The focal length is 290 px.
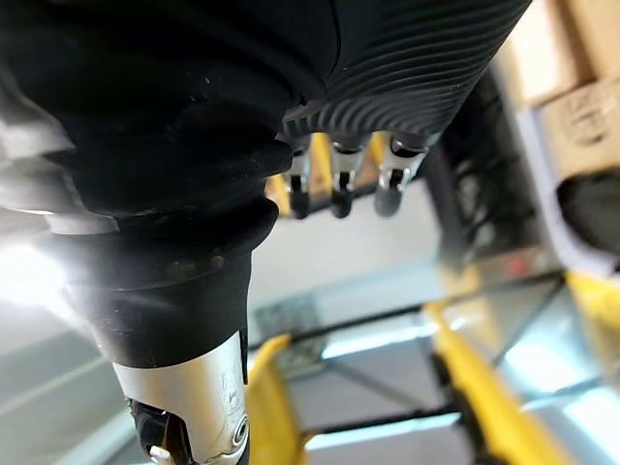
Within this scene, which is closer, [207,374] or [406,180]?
[207,374]

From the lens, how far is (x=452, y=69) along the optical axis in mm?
67

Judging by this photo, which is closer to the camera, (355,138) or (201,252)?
(201,252)

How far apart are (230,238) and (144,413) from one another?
0.195 feet

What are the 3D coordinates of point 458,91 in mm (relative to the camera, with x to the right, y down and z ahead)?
(41, -40, 77)

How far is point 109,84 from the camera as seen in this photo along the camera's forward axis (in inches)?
1.61

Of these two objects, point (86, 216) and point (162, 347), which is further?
point (162, 347)

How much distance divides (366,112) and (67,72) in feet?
0.23

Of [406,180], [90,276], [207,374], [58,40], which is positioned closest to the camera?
[58,40]

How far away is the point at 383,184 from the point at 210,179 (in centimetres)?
12.3

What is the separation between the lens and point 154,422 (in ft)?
0.28

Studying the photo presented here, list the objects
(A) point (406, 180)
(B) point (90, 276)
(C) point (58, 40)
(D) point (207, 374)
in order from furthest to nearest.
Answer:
(A) point (406, 180) → (D) point (207, 374) → (B) point (90, 276) → (C) point (58, 40)

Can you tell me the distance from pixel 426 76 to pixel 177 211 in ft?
0.21

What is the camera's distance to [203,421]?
0.09 m

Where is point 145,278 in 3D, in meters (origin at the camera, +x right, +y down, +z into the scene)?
(-0.033, 0.007, 0.062)

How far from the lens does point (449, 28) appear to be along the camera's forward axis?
57 millimetres

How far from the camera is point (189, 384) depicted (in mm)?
84

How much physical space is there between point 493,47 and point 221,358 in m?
0.10

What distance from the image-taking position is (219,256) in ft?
0.22

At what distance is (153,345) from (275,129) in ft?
0.20

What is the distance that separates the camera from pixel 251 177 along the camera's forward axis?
6.3 centimetres

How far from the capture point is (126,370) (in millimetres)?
78

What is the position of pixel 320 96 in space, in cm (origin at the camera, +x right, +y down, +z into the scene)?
(0.4, -3.2, 6.5)
